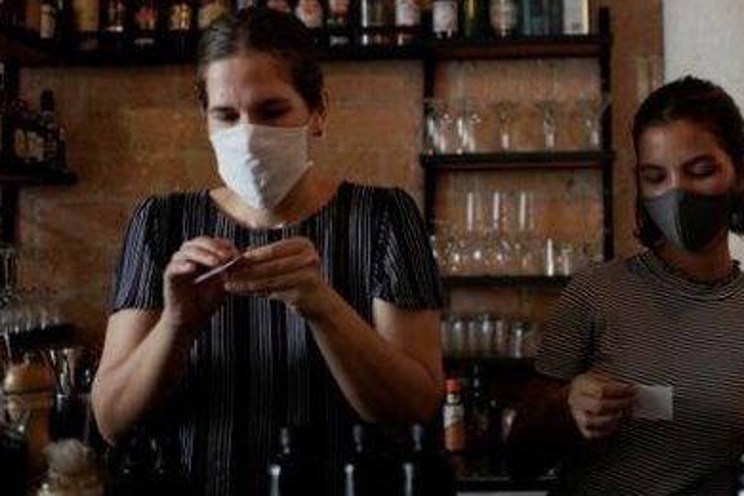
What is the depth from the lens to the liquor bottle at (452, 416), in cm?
303.5
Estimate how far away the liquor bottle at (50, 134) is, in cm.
342.0
